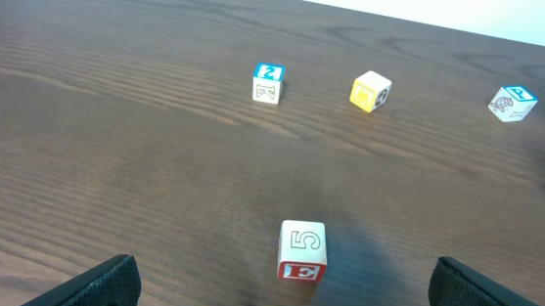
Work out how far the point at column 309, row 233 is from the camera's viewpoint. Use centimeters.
Its depth is about 21.0 centimeters.
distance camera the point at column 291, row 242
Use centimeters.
About 20.5 centimeters from the camera.
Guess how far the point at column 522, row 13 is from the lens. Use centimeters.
Estimated at 51.8 centimeters.
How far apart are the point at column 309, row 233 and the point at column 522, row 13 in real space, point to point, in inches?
About 22.7 inches, straight-line.
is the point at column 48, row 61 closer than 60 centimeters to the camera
yes
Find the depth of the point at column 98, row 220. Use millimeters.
I'd say 240 millimeters.
